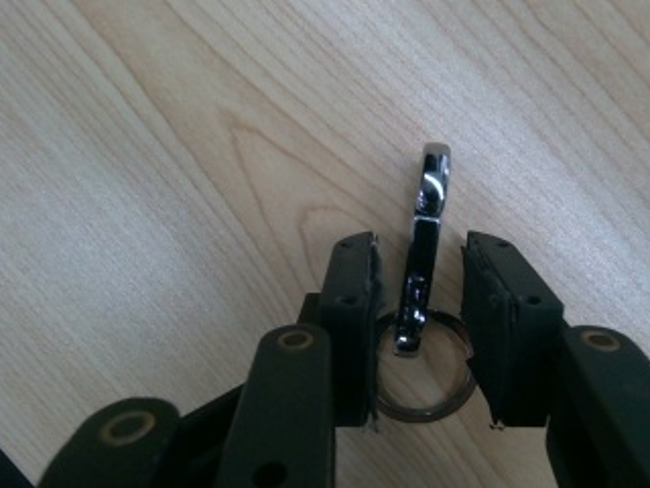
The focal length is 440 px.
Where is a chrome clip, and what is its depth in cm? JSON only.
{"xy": [423, 245], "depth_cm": 9.0}
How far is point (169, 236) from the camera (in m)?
0.112
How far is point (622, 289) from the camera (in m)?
0.112
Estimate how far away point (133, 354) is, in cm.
11.2
